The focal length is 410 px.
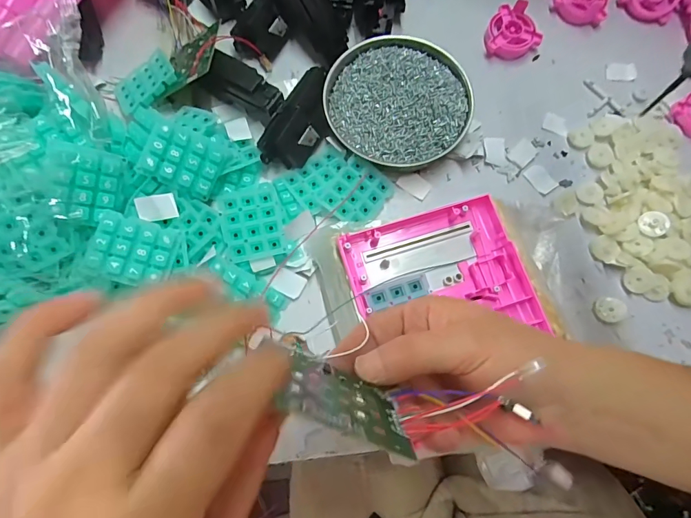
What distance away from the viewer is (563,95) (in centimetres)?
41.8

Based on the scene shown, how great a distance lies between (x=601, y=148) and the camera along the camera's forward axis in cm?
39.4

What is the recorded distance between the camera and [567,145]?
39.8cm

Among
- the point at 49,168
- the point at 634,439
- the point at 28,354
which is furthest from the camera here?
the point at 49,168

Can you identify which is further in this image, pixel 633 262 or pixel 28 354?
pixel 633 262

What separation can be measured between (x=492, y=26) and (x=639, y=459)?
1.301 ft

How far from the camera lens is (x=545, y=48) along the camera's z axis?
42.5 centimetres

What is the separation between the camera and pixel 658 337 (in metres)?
0.35

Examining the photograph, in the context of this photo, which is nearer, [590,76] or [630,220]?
[630,220]

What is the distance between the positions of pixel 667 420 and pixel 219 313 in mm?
230

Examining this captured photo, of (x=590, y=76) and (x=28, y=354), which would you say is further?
(x=590, y=76)

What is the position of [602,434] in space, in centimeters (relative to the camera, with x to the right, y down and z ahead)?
(13.4, 9.2, 21.5)

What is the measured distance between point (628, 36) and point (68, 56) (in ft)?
1.73

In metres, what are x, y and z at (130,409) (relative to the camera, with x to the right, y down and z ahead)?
(-0.063, 0.044, 0.121)

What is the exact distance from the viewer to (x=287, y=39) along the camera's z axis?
0.42m

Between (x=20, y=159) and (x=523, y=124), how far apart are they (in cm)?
42.7

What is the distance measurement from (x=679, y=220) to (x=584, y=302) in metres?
0.12

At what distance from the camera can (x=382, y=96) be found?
40.0 centimetres

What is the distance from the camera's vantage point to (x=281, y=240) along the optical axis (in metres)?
0.34

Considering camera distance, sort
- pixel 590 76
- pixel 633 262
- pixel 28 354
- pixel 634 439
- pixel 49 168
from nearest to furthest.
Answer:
1. pixel 28 354
2. pixel 634 439
3. pixel 49 168
4. pixel 633 262
5. pixel 590 76

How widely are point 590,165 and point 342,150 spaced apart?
0.782 ft

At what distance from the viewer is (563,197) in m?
0.38

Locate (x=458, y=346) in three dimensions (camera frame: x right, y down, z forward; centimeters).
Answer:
(5.5, 4.2, 19.9)
